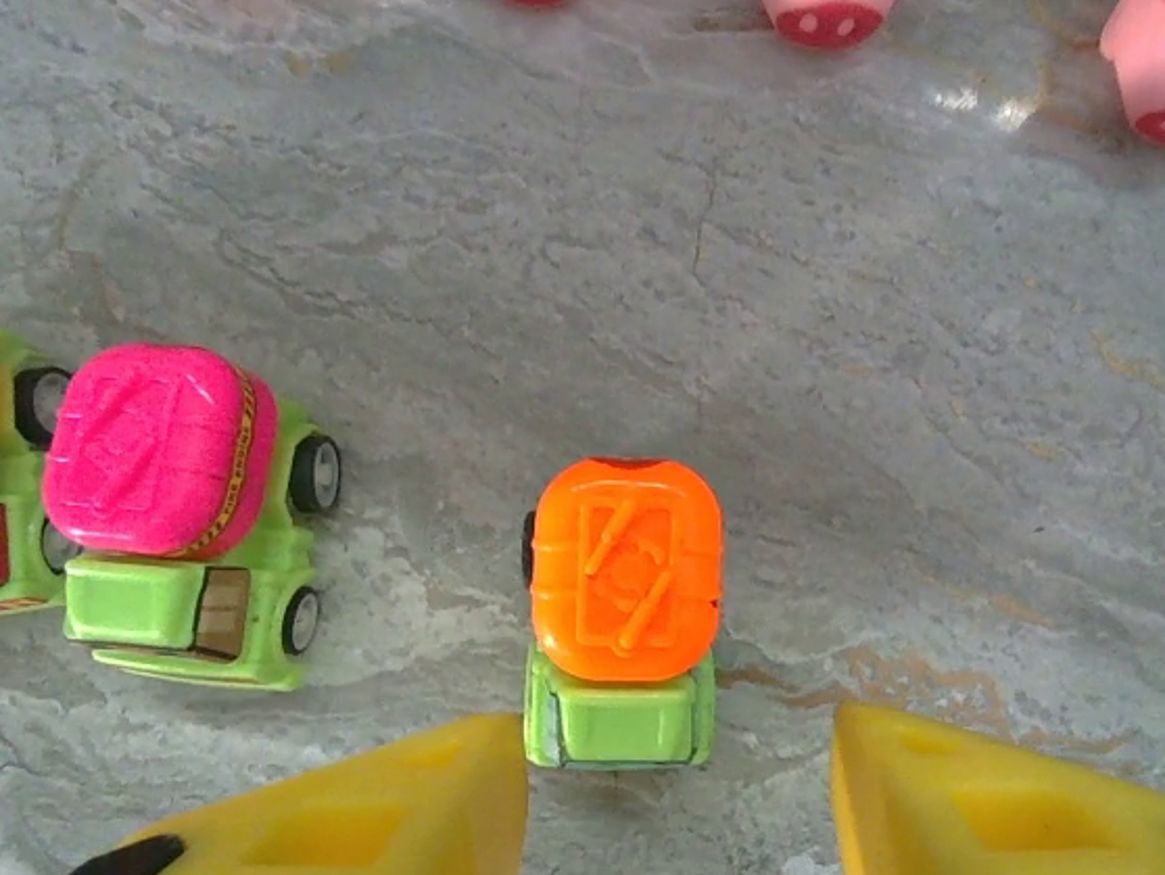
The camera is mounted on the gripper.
- If the orange-topped green toy truck at pixel <623, 533> tows the blocky toy truck at pixel <188, 475> behind it, which way is the pair heading in the image, right or left?
[A] left
[B] right
- [B]
- After a 90-degree counterclockwise rotation of the image, is the blocky toy truck at pixel <188, 475> positioned below or above the orange-topped green toy truck at pixel <623, 533>?
[A] above
[B] below
- [B]
